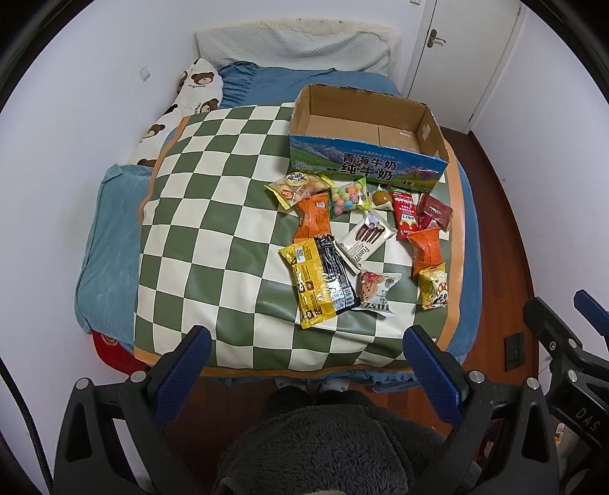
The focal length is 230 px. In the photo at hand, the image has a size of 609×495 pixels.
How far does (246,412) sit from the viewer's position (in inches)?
36.82

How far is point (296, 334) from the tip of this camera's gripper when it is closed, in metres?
0.307

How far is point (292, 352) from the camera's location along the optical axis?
425 millimetres

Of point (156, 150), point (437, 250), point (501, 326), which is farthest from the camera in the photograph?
point (501, 326)

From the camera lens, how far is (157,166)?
542 mm

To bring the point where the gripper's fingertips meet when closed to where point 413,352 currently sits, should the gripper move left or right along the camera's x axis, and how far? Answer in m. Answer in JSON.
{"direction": "right", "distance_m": 0.051}

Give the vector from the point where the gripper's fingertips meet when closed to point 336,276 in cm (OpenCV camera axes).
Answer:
(5.3, -0.3, 27.5)

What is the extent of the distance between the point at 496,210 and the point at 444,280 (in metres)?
1.811

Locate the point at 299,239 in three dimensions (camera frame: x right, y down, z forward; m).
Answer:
(-0.013, -0.035, 0.444)

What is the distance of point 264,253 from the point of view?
43.8 cm

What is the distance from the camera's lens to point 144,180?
0.817m

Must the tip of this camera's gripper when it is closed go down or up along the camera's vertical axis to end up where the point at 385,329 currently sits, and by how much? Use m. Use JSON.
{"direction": "down", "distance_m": 0.097}

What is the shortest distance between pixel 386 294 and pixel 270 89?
147.2 centimetres

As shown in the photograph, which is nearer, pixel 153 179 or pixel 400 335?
pixel 400 335

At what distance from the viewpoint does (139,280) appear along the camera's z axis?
0.429 meters

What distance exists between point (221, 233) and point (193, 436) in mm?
1147

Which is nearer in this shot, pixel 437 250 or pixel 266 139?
pixel 437 250

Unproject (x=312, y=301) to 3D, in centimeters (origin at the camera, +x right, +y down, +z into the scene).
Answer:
(1.0, 7.4, 39.5)

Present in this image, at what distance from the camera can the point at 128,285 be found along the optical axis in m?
0.660

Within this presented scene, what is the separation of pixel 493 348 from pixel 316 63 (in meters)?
2.356

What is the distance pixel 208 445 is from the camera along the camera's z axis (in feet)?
2.747

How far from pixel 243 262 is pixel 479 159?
2.477m

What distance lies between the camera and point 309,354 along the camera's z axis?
43.0 centimetres

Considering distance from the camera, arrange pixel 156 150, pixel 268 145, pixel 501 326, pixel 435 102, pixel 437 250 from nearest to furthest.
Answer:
pixel 437 250 → pixel 268 145 → pixel 156 150 → pixel 501 326 → pixel 435 102

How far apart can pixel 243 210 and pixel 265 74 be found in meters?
1.489

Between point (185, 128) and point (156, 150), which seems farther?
point (156, 150)

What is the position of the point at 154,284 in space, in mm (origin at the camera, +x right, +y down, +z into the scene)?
(-322, 55, 415)
